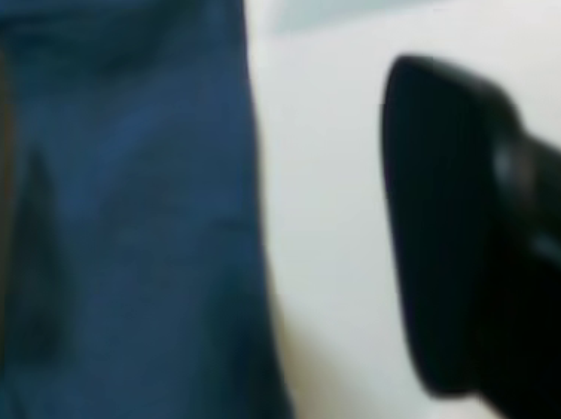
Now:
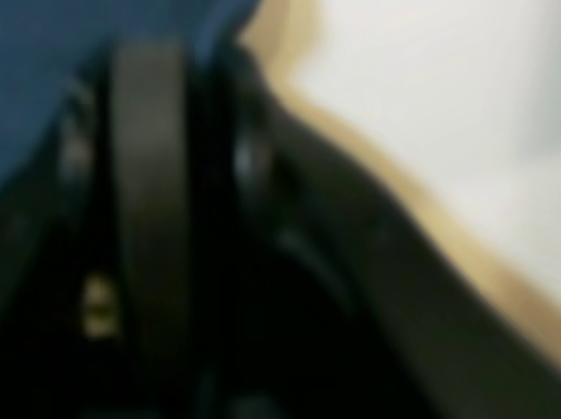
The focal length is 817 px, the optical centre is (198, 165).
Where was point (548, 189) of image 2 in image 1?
[291, 56]
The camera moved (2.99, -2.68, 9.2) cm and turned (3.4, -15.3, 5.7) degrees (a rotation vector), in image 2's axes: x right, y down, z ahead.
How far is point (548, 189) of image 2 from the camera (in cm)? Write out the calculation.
Same point in image 1: (291, 56)
Lens distortion: small
Corrected for the turn = (291, 56) rotated by (-3.4, 15.3, -5.7) degrees = (513, 79)
Disparity in y = 79 − 189 = -110 px
Pixels from centre = 79 − 165 = -86 px
Depth = (focal length × move down − pixels from centre × move ahead) ÷ disparity = (817 × (-2.68) − (-86) × 9.2) ÷ (-110) = (-2189.56 − (-791.2)) ÷ (-110) = -1398.36 ÷ (-110) = 12.7 cm
